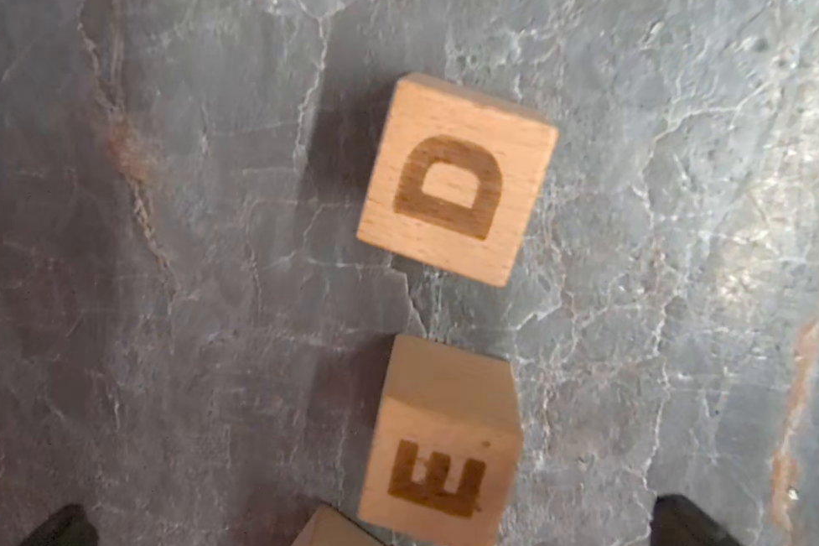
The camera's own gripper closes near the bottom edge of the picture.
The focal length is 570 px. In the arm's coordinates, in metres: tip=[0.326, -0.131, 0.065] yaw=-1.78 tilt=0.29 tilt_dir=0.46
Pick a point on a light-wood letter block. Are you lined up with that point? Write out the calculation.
Light-wood letter block: at (466, 147)
Where the gripper would land: (394, 438)
Gap right in the picture ≈ 0.013 m
Gap up in the picture ≈ 0.058 m
Picture right, in the arm's axes = (cos(yaw), sin(yaw)) = (cos(-1.78), sin(-1.78)) = (-0.208, -0.978)
Picture up, in the arm's axes = (-sin(yaw), cos(yaw)) = (0.978, -0.208)
Move = gap right * picture right + gap up * picture up = 0.013 * (-0.208, -0.978) + 0.058 * (0.978, -0.208) = (0.054, -0.025) m
Target = tip + move = (0.326, -0.131) + (0.054, -0.025) = (0.380, -0.156) m
Length of the move = sqrt(0.054^2 + (-0.025)^2) = 0.060 m
Lined up (within 0.02 m)? 0.060 >= 0.02, so no
